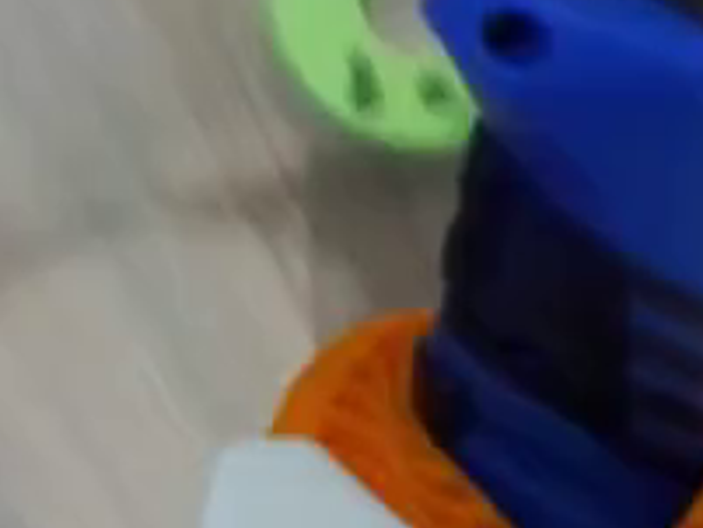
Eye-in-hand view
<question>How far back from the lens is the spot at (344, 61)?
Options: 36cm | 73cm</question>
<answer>36cm</answer>
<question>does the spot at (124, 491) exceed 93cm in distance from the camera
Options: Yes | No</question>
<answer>No</answer>
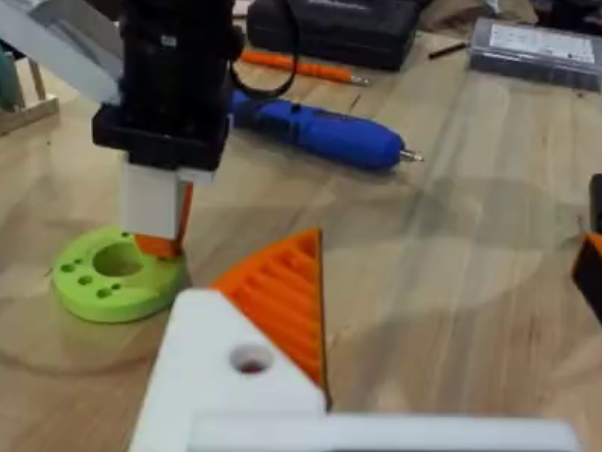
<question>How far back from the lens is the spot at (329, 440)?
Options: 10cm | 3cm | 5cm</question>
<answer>10cm</answer>
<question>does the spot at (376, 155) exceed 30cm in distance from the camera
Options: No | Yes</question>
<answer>Yes</answer>
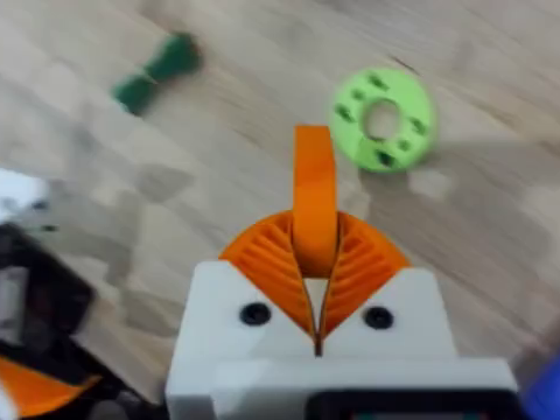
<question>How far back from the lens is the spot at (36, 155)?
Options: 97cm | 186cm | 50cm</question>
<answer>50cm</answer>
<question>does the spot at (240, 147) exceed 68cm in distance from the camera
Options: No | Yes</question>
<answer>No</answer>
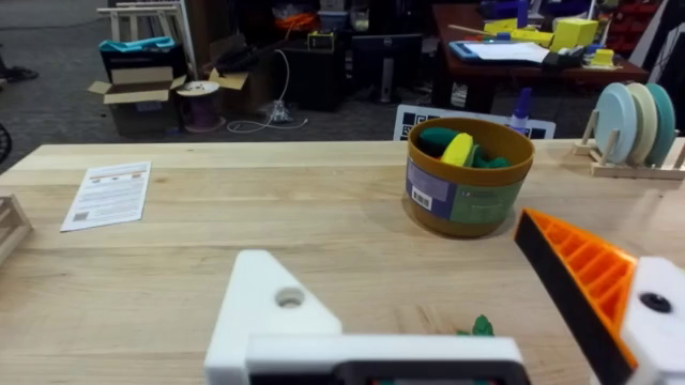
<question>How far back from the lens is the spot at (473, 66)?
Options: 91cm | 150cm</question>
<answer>150cm</answer>
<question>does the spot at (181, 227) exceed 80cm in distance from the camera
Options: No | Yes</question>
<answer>No</answer>
